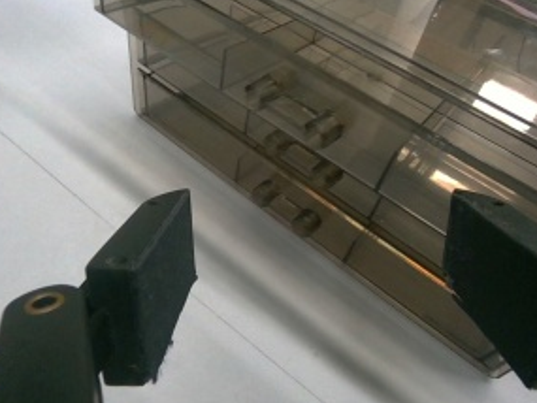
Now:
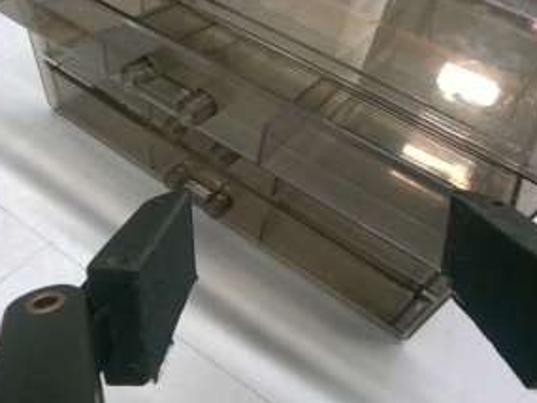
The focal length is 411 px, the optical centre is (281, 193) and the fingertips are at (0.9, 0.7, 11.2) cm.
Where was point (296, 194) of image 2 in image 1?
[395, 220]
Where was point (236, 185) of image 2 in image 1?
[326, 204]
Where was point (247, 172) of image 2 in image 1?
[346, 193]
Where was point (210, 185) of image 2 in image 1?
[299, 203]
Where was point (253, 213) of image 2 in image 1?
[342, 235]
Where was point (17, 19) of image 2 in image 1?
[129, 29]
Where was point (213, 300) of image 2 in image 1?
[298, 320]
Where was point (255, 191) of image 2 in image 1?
[346, 211]
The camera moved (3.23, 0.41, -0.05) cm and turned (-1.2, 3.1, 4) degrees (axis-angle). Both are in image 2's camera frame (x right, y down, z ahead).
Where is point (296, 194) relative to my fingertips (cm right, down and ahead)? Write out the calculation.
In image 1: (395, 220)
Lens distortion: small
Corrected for the turn = (395, 220) rotated by (1.2, -3.1, -4) degrees = (373, 204)
Shift in x = 373 - 296 = 77 px
Pixels from centre = 373 - 281 = 92 px
Depth = (focal length · move right - pixels from centre · move ahead) / shift = (411 · 3.23 - 92 · (-0.05)) / 77 = (1327.53 - (-4.6)) / 77 = 1332.13 / 77 = 17.3 cm
Right of the camera = (x - centre x) · depth / focal length = (296 - 281) · 17.3 / 411 = 0.6 cm
Down from the camera = (y - centre y) · depth / focal length = (194 - 193) · 17.3 / 411 = 0.0 cm
Offset = (right, down, depth) - fingertips = (0.6, 0.0, 17.3) - (0.9, 0.7, 11.2) = (-0.3, -0.7, 6.1) cm
Between the fingers? no
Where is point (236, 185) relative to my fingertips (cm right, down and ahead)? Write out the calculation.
In image 1: (326, 204)
Lens distortion: small
Corrected for the turn = (326, 204) rotated by (1.2, -3.1, -4) degrees = (304, 193)
Shift in x = 304 - 236 = 68 px
Pixels from centre = 304 - 281 = 23 px
Depth = (focal length · move right - pixels from centre · move ahead) / shift = (411 · 3.23 - 23 · (-0.05)) / 68 = (1327.53 - (-1.15)) / 68 = 1328.68 / 68 = 19.5 cm
Right of the camera = (x - centre x) · depth / focal length = (236 - 281) · 19.5 / 411 = -2.1 cm
Down from the camera = (y - centre y) · depth / focal length = (185 - 193) · 19.5 / 411 = -0.4 cm
Offset = (right, down, depth) - fingertips = (-2.1, -0.4, 19.5) - (0.9, 0.7, 11.2) = (-3.0, -1.1, 8.3) cm
Between the fingers? no
